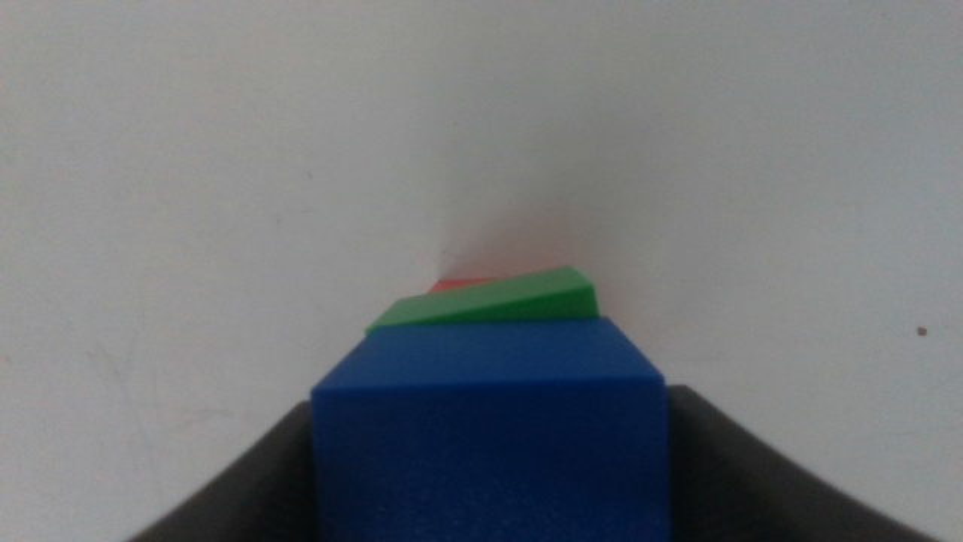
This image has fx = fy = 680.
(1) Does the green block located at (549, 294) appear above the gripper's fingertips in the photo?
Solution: Yes
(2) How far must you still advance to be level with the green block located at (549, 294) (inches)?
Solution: About 2.4in
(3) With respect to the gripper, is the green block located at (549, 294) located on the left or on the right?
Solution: Right
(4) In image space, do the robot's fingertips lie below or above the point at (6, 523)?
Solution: Above
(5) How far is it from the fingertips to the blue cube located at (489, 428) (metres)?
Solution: About 0.022m
